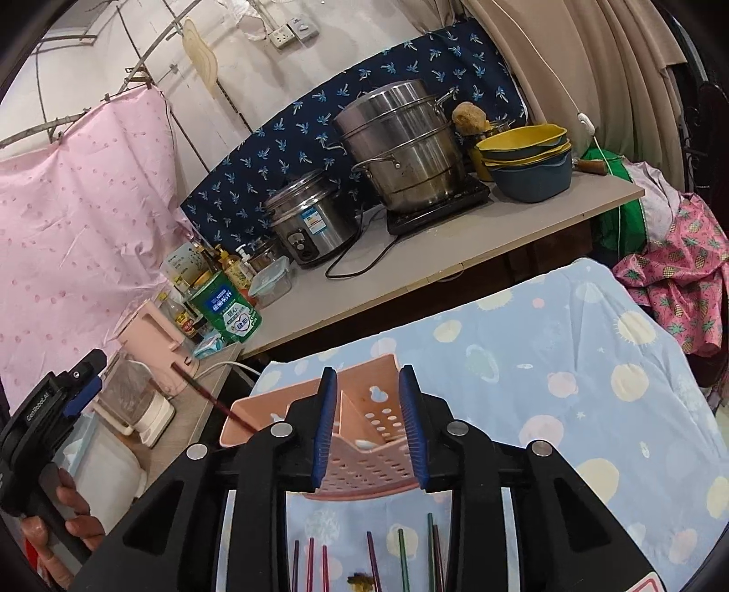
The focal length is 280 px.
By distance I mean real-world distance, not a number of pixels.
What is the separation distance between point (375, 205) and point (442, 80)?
0.558 m

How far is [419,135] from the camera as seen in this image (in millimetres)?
555

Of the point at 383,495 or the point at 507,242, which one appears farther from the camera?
the point at 507,242

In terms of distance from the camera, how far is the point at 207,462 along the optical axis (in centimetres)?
6.0

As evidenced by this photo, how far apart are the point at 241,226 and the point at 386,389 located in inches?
44.26

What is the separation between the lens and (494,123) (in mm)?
674

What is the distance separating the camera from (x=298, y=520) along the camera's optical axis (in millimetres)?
267

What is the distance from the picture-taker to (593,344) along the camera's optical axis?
0.260 metres

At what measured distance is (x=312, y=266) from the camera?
35.24 inches

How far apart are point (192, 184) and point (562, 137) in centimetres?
143.3

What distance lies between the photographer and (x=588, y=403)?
0.215 m

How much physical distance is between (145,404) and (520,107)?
1407mm

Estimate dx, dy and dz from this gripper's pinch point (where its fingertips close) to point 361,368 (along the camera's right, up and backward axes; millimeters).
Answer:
(-5, -16, -106)

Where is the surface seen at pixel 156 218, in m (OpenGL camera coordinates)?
(-0.863, 0.362, -0.887)

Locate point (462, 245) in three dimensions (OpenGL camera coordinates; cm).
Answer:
(19.4, 12.3, -54.2)

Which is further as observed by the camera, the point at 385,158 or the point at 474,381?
the point at 385,158

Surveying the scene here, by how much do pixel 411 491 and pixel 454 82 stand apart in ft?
3.556

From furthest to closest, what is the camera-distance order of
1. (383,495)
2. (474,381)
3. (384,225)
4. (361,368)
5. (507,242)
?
(384,225)
(507,242)
(474,381)
(383,495)
(361,368)

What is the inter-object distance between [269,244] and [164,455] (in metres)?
0.823

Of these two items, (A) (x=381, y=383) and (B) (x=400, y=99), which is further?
(B) (x=400, y=99)

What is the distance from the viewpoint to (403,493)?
0.823ft

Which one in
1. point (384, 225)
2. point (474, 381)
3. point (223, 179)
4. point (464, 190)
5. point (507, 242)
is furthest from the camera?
point (223, 179)

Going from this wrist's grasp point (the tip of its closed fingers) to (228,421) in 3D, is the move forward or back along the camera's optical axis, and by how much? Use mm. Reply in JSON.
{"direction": "forward", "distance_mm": 120}

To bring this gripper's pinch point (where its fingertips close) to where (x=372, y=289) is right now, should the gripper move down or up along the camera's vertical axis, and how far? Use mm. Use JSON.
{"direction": "up", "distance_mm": 70}

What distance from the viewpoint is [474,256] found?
491 millimetres

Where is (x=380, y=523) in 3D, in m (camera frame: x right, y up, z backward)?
(0.015, -0.228, -0.231)

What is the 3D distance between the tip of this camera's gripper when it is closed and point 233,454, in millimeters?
72
